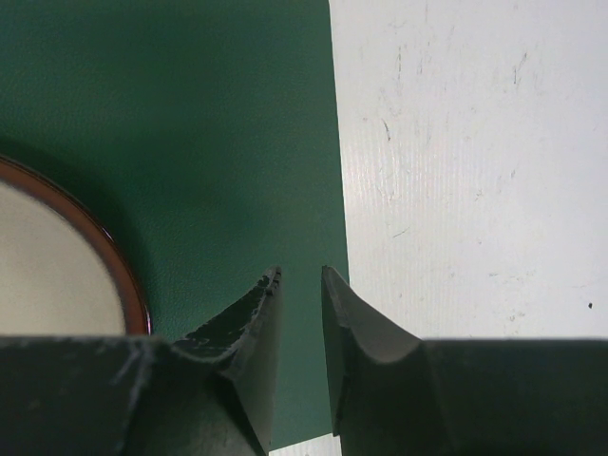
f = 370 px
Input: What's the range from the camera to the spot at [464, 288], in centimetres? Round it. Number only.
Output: 28
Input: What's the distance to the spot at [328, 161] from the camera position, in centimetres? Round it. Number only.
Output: 23
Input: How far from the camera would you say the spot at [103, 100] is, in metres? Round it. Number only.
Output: 0.19
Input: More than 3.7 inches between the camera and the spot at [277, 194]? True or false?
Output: True
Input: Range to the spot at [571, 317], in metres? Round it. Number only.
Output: 0.32
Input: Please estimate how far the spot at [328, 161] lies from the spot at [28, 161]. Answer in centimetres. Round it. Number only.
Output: 16
